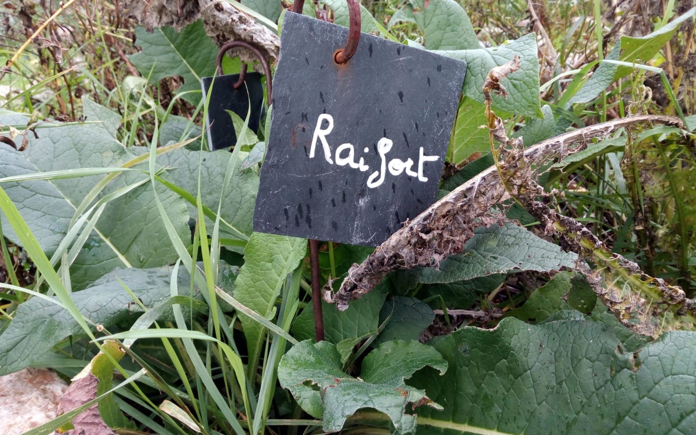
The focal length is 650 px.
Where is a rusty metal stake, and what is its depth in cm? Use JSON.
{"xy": [316, 290], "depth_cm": 36.2}
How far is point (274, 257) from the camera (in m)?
0.38
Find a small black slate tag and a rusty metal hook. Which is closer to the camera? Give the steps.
Small black slate tag: pixel (354, 135), depth ≈ 34.6 cm
Rusty metal hook: pixel (244, 65), depth ≈ 47.8 cm
Comparison: 34.6 < 47.8
Answer: small black slate tag
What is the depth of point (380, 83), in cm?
34.7
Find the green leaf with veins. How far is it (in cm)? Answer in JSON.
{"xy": [498, 255], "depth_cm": 34.9}
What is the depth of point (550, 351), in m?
0.33
